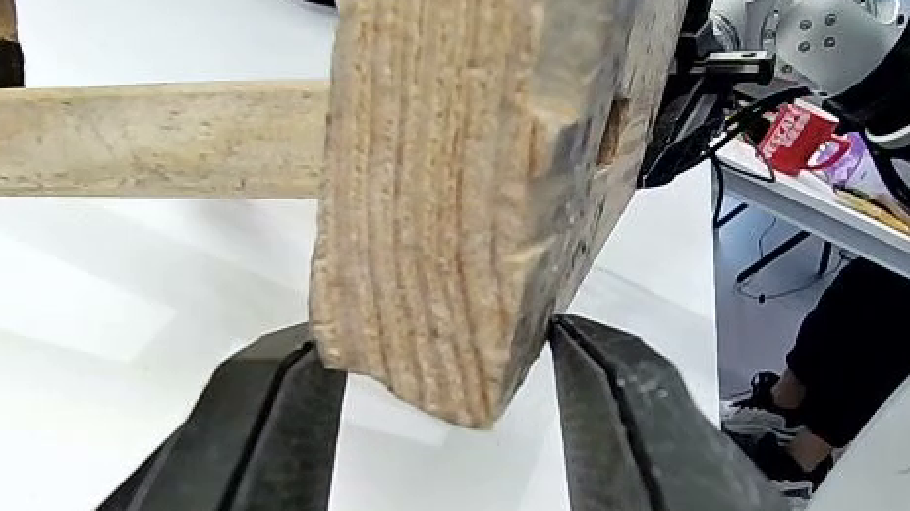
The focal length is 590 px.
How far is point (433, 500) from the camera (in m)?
0.233
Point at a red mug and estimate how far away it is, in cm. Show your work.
Position in the image: (800, 130)
Edge pixels: (771, 126), (838, 160)
Size in the image = sqrt((838 - 771)^2 + (160 - 126)^2) = 75 px
Physical size: about 11.9 cm
Distance = focal length * physical size / size in the image = 590 * 11.9 / 75 = 93.6 cm
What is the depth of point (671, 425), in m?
0.065
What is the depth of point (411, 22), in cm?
6.9
